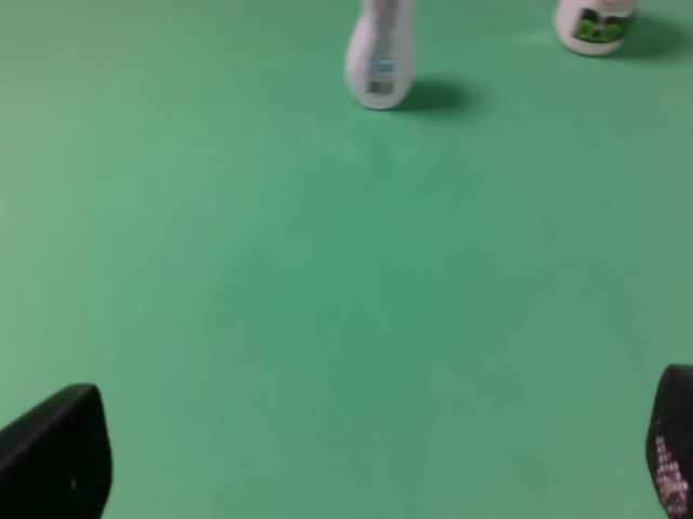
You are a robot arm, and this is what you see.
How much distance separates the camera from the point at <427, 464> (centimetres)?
Around 34.4 centimetres
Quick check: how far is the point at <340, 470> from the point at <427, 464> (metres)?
Around 0.045 metres
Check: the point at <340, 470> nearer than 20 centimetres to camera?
No
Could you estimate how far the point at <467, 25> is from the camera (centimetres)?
Around 54.4 centimetres
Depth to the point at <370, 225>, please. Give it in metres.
Around 0.428 metres
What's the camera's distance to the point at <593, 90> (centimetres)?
Around 50.7 centimetres
